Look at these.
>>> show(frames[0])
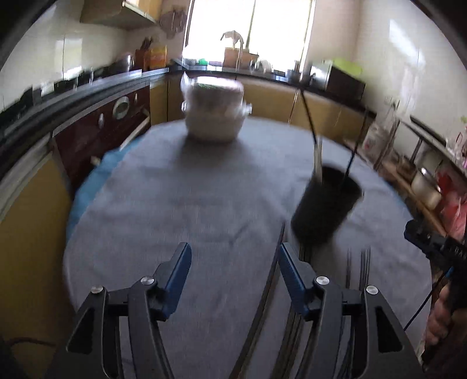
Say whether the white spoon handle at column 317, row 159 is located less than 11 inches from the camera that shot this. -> yes
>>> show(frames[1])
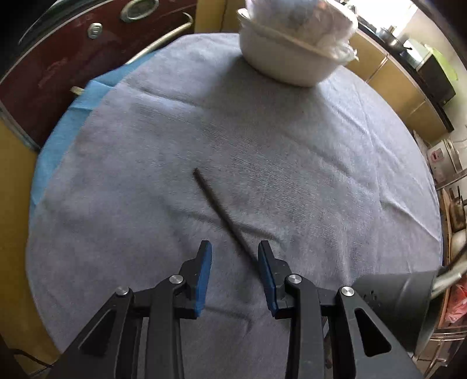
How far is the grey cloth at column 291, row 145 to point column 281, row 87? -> roughly 4.2 inches
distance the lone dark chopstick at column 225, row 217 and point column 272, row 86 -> That's roughly 7.6 inches.
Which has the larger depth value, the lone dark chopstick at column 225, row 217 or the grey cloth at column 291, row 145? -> The grey cloth, I'd say.
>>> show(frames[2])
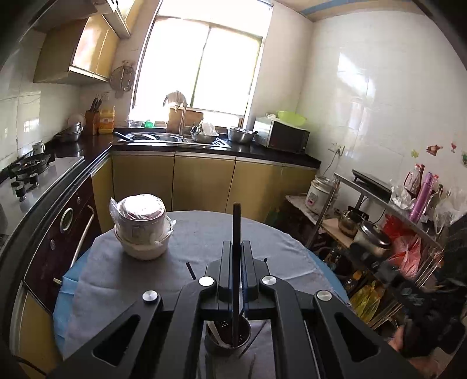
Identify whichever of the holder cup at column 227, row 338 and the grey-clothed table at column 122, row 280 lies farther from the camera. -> Probably the grey-clothed table.
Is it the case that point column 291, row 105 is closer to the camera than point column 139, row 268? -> no
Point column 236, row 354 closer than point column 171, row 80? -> yes
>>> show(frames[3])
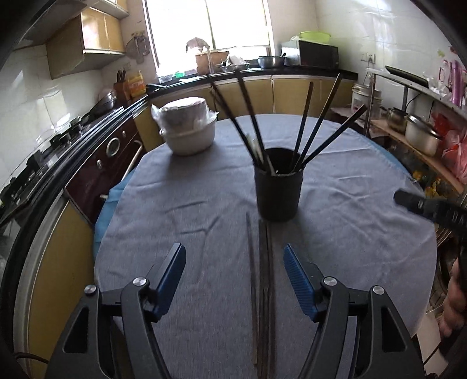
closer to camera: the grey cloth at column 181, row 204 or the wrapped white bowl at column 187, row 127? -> the grey cloth
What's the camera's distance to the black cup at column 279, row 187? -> I'd say 9.7 inches.
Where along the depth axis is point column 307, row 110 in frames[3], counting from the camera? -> Looks like 9.5 inches.
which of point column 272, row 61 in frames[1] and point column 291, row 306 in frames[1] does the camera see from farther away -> Point column 272, row 61 in frames[1] is further away.
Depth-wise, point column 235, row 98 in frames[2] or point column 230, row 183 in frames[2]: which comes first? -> Going with point column 230, row 183 in frames[2].
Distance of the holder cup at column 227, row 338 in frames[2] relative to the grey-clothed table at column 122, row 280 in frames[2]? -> Close to 12.5 inches.
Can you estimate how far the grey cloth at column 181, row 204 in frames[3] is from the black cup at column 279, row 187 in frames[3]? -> roughly 8.4 inches
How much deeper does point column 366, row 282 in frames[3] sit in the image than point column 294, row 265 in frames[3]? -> Approximately 3.8 inches.
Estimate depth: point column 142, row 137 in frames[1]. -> The depth is 5.9 inches.
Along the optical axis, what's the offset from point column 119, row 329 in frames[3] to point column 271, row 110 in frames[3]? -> Close to 39.6 inches.
